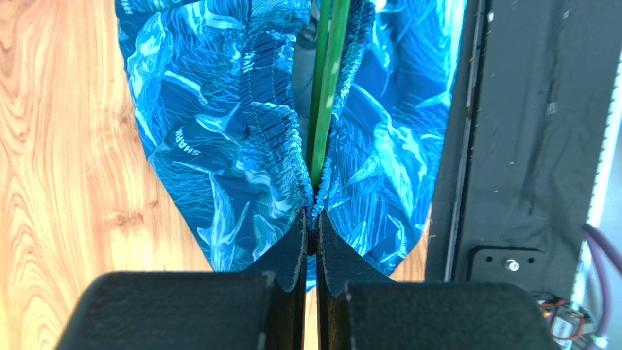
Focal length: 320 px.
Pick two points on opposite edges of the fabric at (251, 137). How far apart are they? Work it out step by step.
Physical size ≈ 24.6 cm
Edge pixels: (140, 137), (443, 137)
Size in the image = 443 − 140 = 303 px
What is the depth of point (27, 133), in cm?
27.6
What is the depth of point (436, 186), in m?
0.29
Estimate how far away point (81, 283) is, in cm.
30.1
